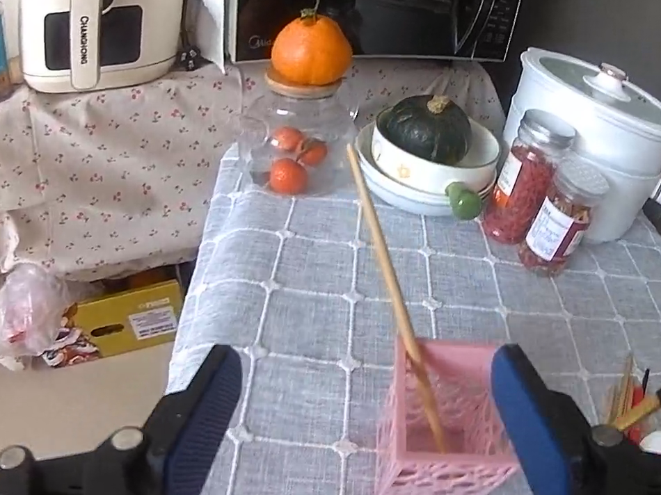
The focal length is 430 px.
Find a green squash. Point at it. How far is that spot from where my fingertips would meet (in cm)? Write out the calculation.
Where the fingertips would meet: at (363, 354), depth ~ 13.1 cm
Green squash: at (427, 126), depth ~ 44.6 cm
Forward = object depth - fingertip depth = 44.6 - 13.1 = 31.5 cm
Right of the fingertips ~ 6.8 cm
Down from the fingertips ~ -16.0 cm
Distance = sqrt(forward**2 + right**2 + down**2) = sqrt(31.5**2 + 6.8**2 + (-16.0)**2) = 36.0 cm
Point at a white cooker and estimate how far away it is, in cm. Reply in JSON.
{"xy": [628, 133], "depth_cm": 37.8}
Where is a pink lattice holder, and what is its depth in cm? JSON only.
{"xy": [416, 475], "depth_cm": 20.1}
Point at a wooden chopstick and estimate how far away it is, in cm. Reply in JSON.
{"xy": [408, 337], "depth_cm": 23.0}
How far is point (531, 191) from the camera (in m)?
0.421
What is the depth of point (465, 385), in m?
0.257
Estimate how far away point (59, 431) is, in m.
0.485
